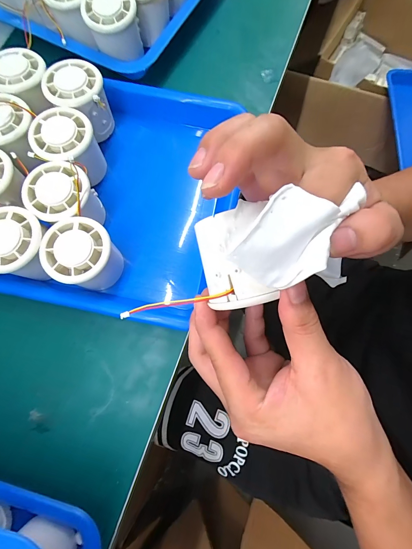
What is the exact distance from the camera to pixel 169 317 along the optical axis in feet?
0.82

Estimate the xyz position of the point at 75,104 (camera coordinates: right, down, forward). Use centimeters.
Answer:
(-12.4, -16.1, 26.1)

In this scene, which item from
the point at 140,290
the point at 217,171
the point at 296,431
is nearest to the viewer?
the point at 217,171

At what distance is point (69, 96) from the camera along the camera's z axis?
0.26 metres

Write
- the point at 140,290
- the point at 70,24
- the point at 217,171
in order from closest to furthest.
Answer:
the point at 217,171 → the point at 140,290 → the point at 70,24

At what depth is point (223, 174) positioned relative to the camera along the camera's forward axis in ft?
0.41

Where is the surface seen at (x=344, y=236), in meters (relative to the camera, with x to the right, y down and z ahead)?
(0.069, -0.019, 0.138)

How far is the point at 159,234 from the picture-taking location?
0.29 m

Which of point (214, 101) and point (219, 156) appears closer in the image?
point (219, 156)

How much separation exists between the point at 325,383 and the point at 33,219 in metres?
0.25

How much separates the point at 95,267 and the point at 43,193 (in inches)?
3.27

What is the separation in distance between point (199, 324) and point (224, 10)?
43.1cm

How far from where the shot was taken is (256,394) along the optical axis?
16.1cm

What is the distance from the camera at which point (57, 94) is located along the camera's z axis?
0.865 ft

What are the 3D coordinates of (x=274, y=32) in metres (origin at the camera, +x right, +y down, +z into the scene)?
(0.093, -0.328, 0.373)

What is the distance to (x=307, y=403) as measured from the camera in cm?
15.5

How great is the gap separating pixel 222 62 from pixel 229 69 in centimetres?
1.4

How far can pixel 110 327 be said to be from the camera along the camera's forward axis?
0.877 feet

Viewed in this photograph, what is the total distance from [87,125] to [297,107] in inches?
25.58

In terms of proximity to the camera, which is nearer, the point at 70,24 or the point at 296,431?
the point at 296,431

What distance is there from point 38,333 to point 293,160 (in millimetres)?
273

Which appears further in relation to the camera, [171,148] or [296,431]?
[171,148]

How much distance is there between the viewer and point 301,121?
2.433 ft
